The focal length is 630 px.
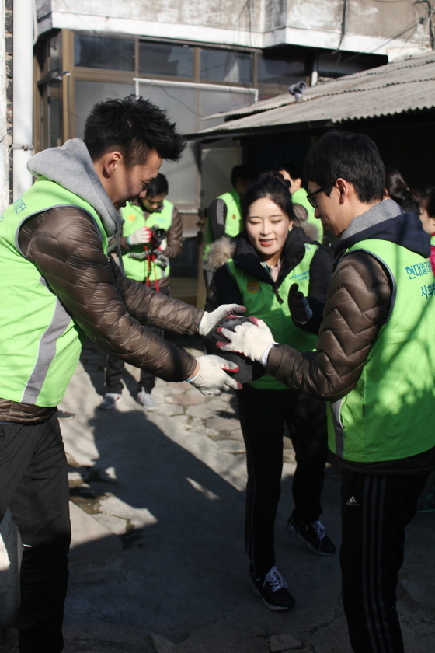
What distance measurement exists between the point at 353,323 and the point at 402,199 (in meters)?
2.70

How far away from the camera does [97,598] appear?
3141mm

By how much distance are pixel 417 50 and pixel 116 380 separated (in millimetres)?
10825

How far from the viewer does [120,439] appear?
5371 millimetres

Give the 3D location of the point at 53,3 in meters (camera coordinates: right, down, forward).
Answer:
(-2.60, -5.14, 10.05)

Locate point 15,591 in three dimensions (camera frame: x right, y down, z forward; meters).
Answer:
(-0.89, 1.17, 2.79)

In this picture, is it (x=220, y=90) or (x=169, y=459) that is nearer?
(x=169, y=459)

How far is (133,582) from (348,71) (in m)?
11.9

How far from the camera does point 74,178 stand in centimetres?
210

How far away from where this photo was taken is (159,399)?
21.1ft

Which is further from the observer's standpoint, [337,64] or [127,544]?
[337,64]

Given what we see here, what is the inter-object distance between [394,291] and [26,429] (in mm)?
1333

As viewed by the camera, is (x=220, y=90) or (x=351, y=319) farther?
(x=220, y=90)

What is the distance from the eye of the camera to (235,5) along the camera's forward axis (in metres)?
11.5

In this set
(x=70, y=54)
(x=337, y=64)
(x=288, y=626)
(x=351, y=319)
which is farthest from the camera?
(x=337, y=64)

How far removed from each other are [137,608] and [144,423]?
273 centimetres

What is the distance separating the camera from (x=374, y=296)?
2.01m

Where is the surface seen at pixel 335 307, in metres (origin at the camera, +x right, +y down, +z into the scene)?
(0.39, -0.06, 2.07)

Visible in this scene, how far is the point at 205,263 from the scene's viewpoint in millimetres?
3428

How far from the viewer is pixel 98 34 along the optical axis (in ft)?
33.9

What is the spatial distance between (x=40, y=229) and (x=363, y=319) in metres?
1.07

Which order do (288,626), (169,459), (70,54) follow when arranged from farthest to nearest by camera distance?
(70,54) → (169,459) → (288,626)

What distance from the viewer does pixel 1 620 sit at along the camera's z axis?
2791 mm
